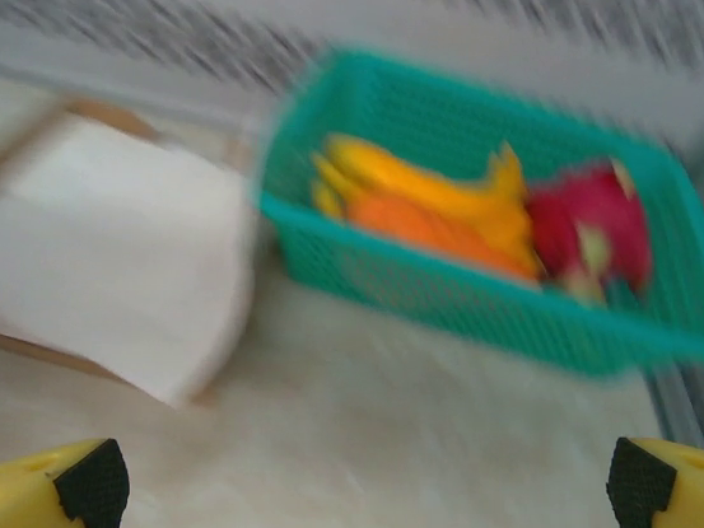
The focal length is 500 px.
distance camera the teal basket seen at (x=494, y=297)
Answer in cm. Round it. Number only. 33
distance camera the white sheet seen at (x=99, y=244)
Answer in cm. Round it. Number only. 37
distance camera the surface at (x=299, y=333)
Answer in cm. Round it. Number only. 38
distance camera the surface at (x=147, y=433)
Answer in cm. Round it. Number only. 31
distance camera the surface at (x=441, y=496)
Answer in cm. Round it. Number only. 32
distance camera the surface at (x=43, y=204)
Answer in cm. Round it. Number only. 37
